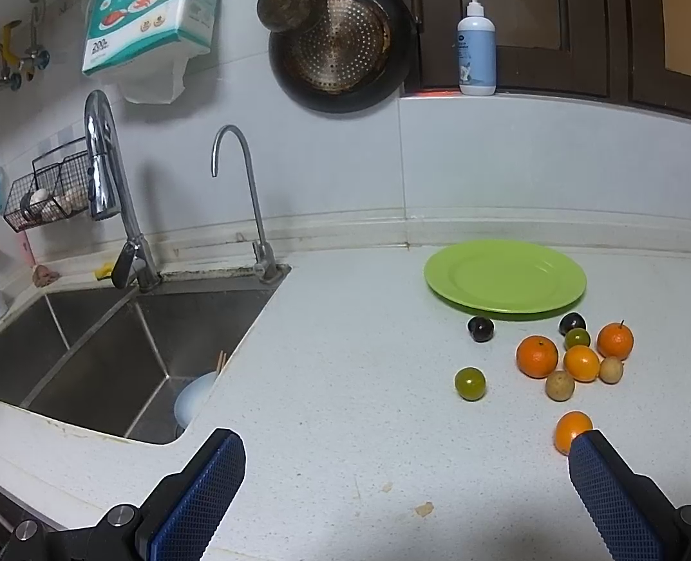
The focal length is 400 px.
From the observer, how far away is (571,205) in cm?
56.2

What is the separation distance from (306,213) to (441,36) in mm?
378

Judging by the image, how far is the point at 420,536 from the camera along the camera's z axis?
210mm

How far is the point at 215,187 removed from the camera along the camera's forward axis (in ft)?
2.23

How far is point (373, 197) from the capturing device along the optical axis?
63.3cm

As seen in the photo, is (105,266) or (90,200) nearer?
(90,200)

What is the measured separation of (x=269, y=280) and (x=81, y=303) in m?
0.48

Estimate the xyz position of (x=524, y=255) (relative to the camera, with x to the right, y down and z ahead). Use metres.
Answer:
(0.259, -0.041, 0.535)

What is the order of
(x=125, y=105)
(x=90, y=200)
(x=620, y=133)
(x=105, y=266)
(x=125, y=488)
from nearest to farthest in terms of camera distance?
(x=125, y=488) → (x=90, y=200) → (x=620, y=133) → (x=125, y=105) → (x=105, y=266)

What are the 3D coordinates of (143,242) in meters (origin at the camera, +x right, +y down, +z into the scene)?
(-0.374, -0.077, 0.663)

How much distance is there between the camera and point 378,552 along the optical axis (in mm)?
204

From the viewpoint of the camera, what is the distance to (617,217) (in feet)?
1.79

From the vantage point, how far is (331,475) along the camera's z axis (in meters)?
0.27

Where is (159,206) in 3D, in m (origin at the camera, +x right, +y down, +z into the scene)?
(-0.373, -0.151, 0.719)

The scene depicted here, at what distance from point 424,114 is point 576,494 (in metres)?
0.53

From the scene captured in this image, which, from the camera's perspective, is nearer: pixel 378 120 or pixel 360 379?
pixel 360 379

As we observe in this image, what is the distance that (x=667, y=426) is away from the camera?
233 mm

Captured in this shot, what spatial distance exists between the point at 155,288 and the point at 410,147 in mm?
508

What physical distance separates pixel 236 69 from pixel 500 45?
0.43 metres

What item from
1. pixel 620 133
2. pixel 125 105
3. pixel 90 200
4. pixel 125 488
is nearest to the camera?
pixel 125 488

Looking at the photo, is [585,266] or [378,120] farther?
[378,120]

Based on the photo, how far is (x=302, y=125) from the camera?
601 millimetres

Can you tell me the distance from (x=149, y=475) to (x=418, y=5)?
708 millimetres
